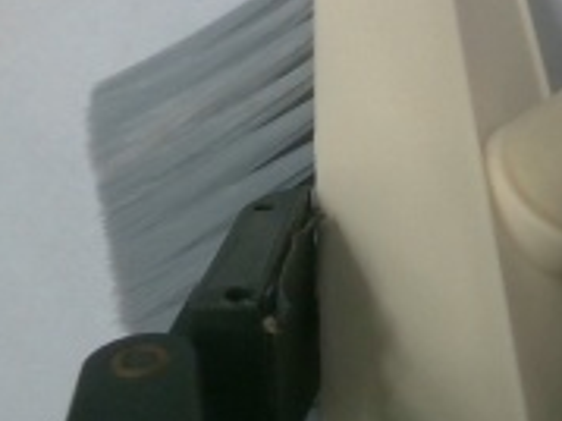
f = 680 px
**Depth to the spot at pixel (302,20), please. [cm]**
About 14.5 centimetres.

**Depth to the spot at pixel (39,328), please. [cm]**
About 16.3 centimetres.

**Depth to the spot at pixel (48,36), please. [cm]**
About 17.4 centimetres.

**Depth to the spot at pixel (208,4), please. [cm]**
About 16.1 centimetres.

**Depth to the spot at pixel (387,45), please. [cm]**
About 9.8 centimetres.

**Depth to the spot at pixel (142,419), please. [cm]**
About 6.5 centimetres.

